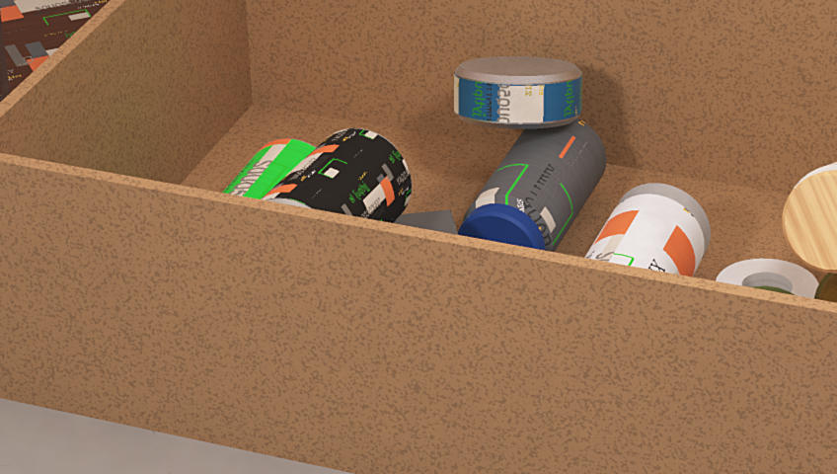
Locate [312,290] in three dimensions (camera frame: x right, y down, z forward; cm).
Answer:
(-6.0, 3.0, 146.1)

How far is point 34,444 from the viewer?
1.549 meters

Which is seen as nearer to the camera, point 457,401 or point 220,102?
point 457,401

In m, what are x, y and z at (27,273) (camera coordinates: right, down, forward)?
(-0.231, 0.021, 1.532)

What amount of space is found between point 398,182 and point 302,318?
143 mm

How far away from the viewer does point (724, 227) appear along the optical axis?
173.9 centimetres

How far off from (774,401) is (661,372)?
0.062m

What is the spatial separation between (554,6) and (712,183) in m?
0.164

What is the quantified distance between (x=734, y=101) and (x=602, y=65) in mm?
94

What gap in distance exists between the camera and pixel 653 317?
1385 mm

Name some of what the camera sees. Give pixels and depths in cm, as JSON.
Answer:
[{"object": "can", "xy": [517, 92], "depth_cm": 168.8}]

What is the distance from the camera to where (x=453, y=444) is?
148.0cm

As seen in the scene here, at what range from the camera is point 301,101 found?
188.5 centimetres

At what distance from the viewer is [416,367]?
4.795 feet

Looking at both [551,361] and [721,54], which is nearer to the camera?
[551,361]

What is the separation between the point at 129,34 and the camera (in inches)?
66.50

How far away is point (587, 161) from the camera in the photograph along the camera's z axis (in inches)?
67.99
